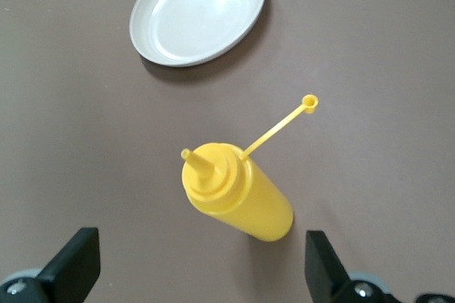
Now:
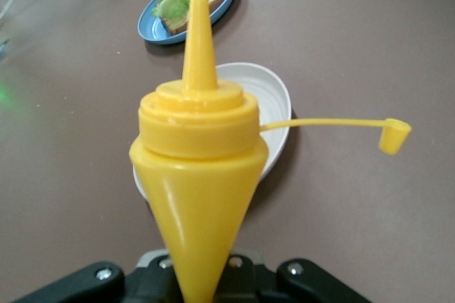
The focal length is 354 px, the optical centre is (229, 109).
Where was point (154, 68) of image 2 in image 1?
out of view
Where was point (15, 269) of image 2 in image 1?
[31, 139]
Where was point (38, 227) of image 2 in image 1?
[44, 106]
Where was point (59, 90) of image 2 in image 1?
out of view
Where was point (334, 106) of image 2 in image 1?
out of view
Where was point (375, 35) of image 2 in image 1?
out of view
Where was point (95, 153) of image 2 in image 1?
[84, 41]
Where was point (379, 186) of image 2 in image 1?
[335, 29]
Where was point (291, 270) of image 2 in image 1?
on the gripper
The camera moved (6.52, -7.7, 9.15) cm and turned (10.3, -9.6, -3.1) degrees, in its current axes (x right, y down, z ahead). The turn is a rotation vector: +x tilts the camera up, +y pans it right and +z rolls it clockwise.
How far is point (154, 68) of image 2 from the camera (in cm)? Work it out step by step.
In image 1: out of view, so can't triangulate
Estimated depth ≈ 57.4 cm
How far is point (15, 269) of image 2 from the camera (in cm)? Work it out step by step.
In image 1: (31, 139)
Lens distortion: small
With the camera's turn undone = (31, 139) rotated by (-10.3, 9.6, 3.1) degrees = (96, 191)
Shift in x = 96 − 15 = 81 px
Pixels from centre = 96 − 229 = -133 px
Depth = (focal length × move right − pixels from centre × move ahead) ÷ shift = (354 × 6.52 − (-133) × 9.15) ÷ 81 = (2308.08 − (-1216.95)) ÷ 81 = 3525.03 ÷ 81 = 43.5 cm
